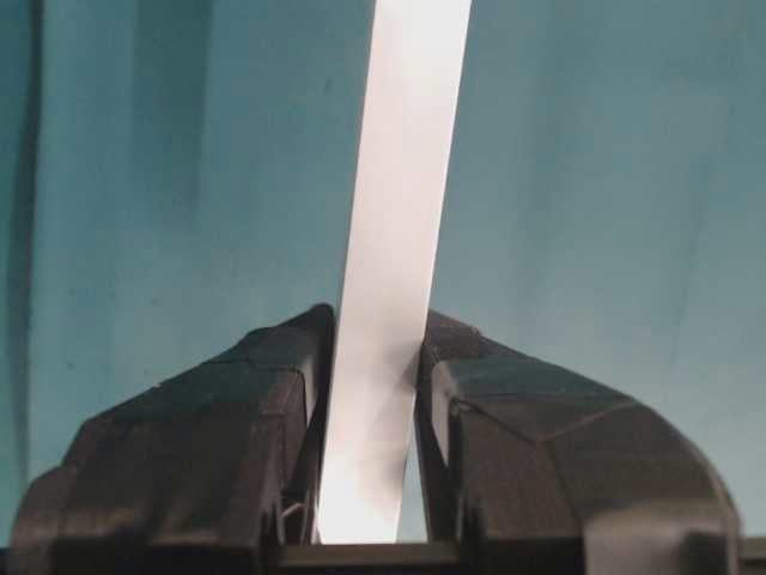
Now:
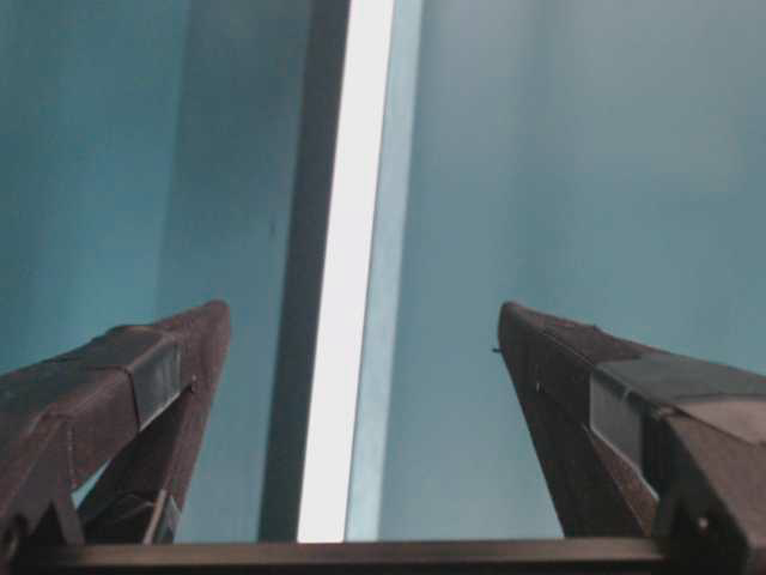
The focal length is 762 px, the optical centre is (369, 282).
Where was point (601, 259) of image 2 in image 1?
[604, 158]
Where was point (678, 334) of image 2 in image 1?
[657, 224]
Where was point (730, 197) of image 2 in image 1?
[724, 110]
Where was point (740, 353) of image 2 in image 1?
[705, 242]
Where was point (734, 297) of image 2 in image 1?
[710, 196]
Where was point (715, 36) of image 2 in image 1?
out of view
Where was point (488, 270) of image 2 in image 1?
[508, 163]
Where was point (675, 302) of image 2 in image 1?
[660, 198]
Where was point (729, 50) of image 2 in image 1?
out of view
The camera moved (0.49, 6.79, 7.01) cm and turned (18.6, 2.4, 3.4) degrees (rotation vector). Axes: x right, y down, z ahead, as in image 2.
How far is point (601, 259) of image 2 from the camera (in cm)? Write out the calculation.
Same point in image 1: (604, 158)
Lens distortion: small
With the camera's turn undone = (604, 158) rotated by (-18.6, -2.4, -3.4) degrees = (568, 395)
Disparity in y = 395 − 259 = 136 px
Pixels from centre = 395 − 282 = 113 px
Depth = (focal length × move down − pixels from centre × move ahead) / disparity = (762 × 6.79 − 113 × 7.01) / 136 = (5173.98 − 792.13) / 136 = 4381.85 / 136 = 32.2 cm
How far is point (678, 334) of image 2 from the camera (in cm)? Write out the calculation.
Same point in image 1: (657, 224)
Lens distortion: small
With the camera's turn undone = (657, 224) rotated by (-18.6, -2.4, -3.4) degrees = (631, 458)
Disparity in y = 458 − 334 = 124 px
Pixels from centre = 458 − 282 = 176 px
Depth = (focal length × move down − pixels from centre × move ahead) / disparity = (762 × 6.79 − 176 × 7.01) / 124 = (5173.98 − 1233.76) / 124 = 3940.22 / 124 = 31.8 cm
